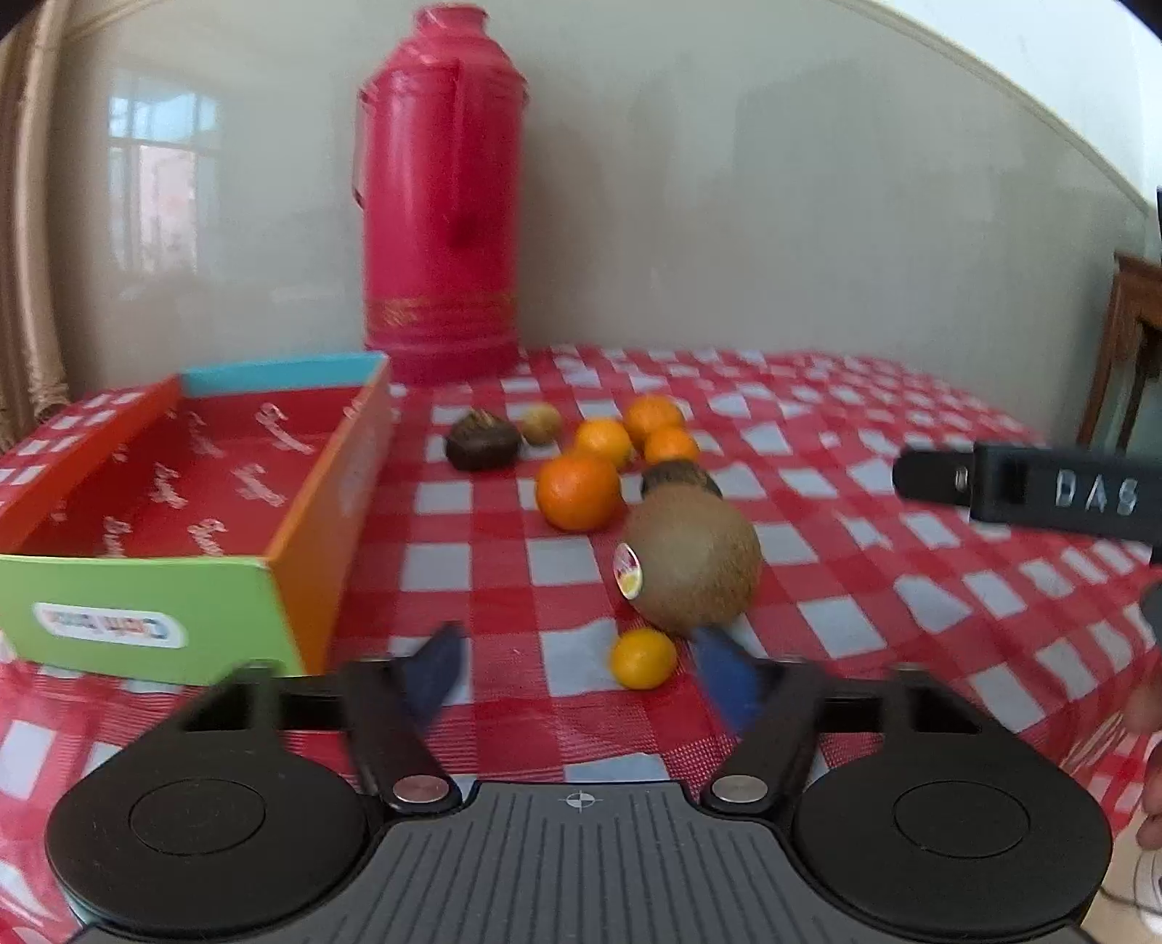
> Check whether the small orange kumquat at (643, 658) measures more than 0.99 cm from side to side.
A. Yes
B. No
A
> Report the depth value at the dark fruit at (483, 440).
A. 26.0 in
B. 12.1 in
B
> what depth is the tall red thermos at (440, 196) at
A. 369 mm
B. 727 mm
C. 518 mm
A
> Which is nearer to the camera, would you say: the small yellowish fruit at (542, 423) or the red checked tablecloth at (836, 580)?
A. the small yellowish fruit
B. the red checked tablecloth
B
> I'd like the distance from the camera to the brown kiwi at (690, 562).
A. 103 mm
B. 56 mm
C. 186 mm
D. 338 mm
C
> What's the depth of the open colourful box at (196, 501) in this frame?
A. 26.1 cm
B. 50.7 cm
A
